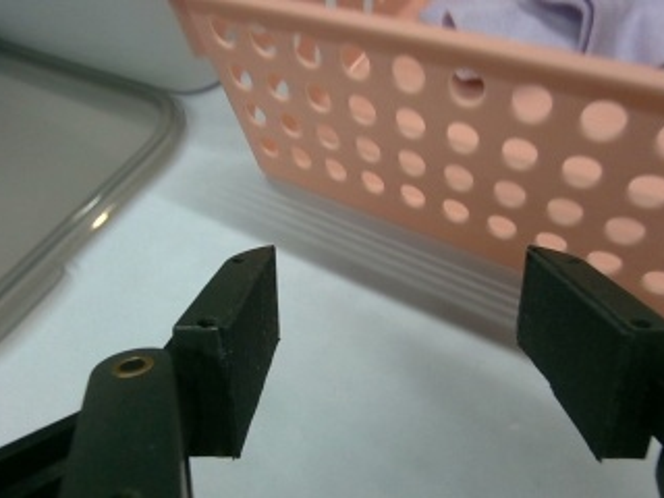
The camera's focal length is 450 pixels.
### How far into the scene is the tabletop near <357, 416>, counting from the camera?
A) 75 millimetres B) 42 millimetres C) 133 millimetres
C

### What's the camera depth reading for the pink basket near <588, 198>?
A) 271 millimetres B) 171 millimetres C) 68 millimetres D) 107 millimetres
D

### So is the point at <301, 405> further from the camera than 100 millimetres, would you say?
A) Yes B) No
A

### Does the camera see the point at <615, 111> from a shorter distance than the point at <270, 416>?
A) Yes B) No
A

### Could you estimate how far the point at <457, 299> is from the camera?
A) 292 millimetres B) 150 millimetres
B

